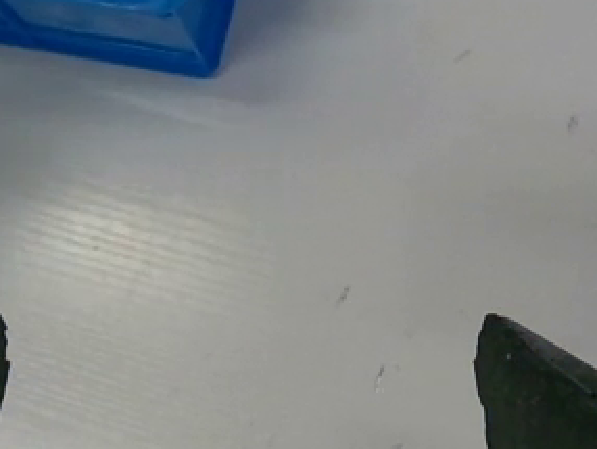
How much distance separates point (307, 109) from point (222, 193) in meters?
0.05

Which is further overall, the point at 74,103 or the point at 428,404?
the point at 74,103

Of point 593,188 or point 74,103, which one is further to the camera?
point 74,103

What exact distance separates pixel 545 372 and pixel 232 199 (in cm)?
25.6

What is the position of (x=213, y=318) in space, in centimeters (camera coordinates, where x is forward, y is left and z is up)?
(35.2, 3.7, -4.0)

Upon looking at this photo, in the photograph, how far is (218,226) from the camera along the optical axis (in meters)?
0.36

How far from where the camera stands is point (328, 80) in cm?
36.3

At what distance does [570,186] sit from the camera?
1.137 feet

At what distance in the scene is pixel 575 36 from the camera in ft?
1.17

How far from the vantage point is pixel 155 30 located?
0.33 metres

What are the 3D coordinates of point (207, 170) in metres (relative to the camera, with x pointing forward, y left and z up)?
(0.362, 0.040, 0.024)

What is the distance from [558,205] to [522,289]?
0.125ft

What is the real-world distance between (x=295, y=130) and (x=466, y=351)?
4.69 inches

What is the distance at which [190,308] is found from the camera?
354 millimetres

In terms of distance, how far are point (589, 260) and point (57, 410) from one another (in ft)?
0.77

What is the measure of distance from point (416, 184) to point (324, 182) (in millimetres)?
39

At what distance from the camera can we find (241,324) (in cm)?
35.1

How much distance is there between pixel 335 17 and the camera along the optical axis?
36.7 cm

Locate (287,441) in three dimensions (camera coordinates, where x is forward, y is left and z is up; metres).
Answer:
(0.341, 0.005, -0.091)

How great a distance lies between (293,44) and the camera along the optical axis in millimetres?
367
